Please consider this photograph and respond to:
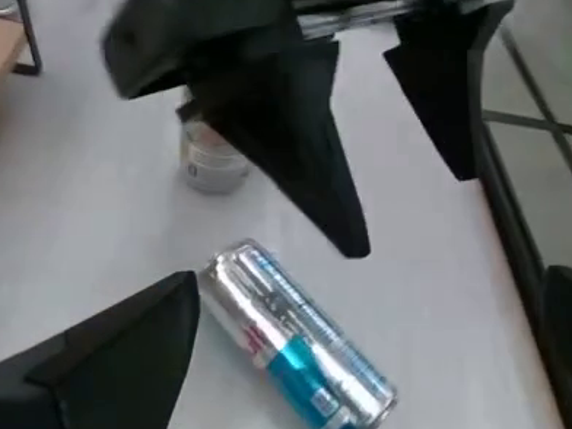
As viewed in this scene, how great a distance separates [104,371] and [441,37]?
20.6 cm

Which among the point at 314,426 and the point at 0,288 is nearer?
the point at 314,426

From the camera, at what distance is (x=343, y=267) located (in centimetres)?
37.0

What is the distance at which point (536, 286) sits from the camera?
0.380m

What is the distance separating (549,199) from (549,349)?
1646mm

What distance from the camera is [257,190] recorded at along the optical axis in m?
0.396

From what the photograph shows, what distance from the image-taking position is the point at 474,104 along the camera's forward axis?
0.216 meters

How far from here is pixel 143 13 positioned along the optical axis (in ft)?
0.439

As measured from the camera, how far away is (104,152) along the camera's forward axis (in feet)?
1.278

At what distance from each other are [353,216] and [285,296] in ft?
0.429

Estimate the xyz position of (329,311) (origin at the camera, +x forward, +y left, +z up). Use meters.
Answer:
(0.345, -0.032, -0.071)

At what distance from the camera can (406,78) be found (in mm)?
236

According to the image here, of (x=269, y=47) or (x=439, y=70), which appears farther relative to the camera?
(x=439, y=70)

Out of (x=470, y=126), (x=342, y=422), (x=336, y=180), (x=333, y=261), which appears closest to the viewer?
(x=336, y=180)

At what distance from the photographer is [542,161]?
6.300ft

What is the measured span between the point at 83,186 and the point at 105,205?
0.079 feet

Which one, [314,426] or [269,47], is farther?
[314,426]

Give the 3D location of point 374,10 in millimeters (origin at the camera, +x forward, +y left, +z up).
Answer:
(173, -33, 75)

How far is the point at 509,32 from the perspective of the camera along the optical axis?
8.483 feet

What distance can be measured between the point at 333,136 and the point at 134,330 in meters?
0.101

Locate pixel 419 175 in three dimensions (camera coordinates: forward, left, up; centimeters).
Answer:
(45.2, -13.0, 3.7)

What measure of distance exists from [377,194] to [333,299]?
0.119 metres

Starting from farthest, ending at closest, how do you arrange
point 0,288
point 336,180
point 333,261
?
point 333,261 > point 0,288 > point 336,180
